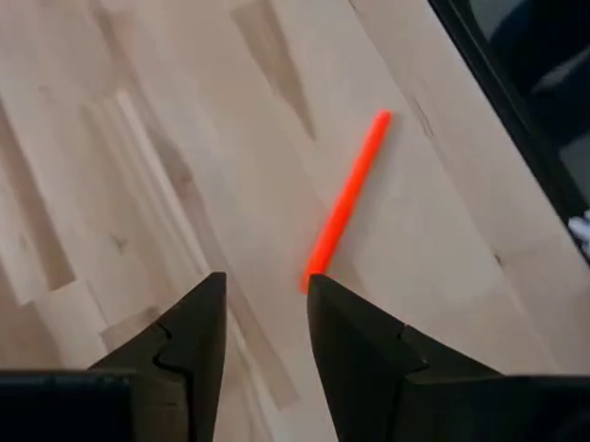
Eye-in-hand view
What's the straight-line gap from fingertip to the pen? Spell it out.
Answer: one hundred seventy millimetres
